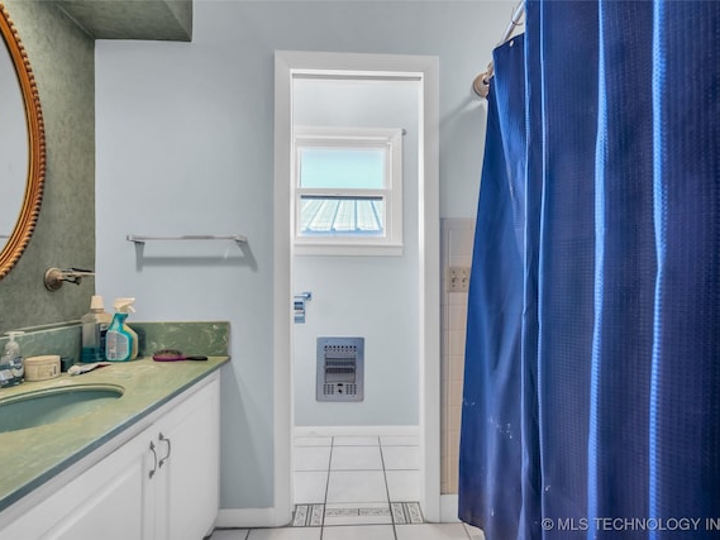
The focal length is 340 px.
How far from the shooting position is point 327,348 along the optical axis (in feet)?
7.96

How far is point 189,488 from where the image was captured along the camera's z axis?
1.24 metres

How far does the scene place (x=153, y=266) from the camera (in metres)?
1.58

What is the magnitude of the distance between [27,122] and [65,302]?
0.69m

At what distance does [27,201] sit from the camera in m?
1.24

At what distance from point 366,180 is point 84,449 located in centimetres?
215

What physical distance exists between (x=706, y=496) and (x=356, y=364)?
205 cm

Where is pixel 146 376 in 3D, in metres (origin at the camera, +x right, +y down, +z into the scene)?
(-0.75, 0.37, 1.21)

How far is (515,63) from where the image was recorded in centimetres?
106

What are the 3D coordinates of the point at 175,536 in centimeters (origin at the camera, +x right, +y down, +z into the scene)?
(-61, 88, 113)

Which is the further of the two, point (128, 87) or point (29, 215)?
point (128, 87)

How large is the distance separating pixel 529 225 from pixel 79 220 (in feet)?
5.77

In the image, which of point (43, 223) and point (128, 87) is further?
point (128, 87)

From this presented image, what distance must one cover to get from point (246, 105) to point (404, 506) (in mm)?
2098

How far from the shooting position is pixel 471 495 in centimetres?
132

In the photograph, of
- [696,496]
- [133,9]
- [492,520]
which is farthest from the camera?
[133,9]

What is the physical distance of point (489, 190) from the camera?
4.17 feet

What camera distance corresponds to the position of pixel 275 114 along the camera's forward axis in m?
1.59

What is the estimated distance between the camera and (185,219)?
1.59 meters

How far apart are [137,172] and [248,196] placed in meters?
0.51

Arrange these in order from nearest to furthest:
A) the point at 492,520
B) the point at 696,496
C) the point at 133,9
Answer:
the point at 696,496, the point at 492,520, the point at 133,9

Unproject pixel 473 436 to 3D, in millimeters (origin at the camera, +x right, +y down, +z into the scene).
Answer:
(453, 660, 1325)

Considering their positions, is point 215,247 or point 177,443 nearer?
point 177,443
